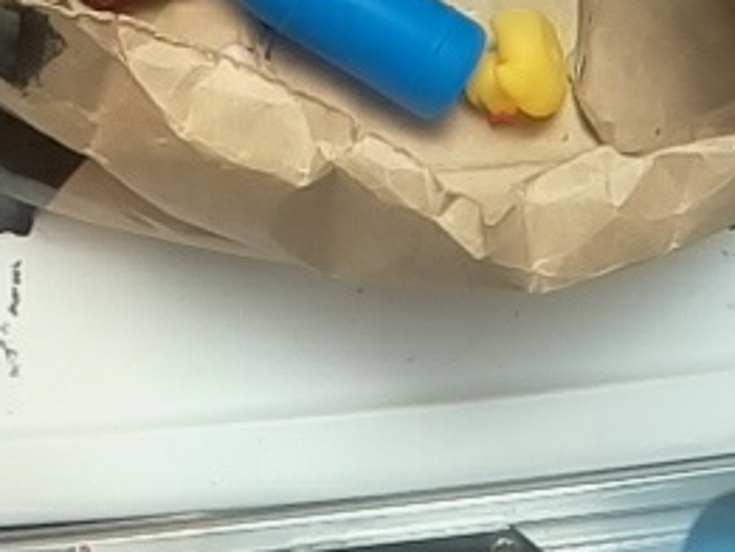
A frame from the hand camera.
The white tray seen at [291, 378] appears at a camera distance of 289mm.
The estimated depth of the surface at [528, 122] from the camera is 292mm.
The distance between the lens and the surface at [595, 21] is 300mm.
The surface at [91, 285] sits 287mm from the camera.
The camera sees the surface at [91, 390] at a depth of 285mm.
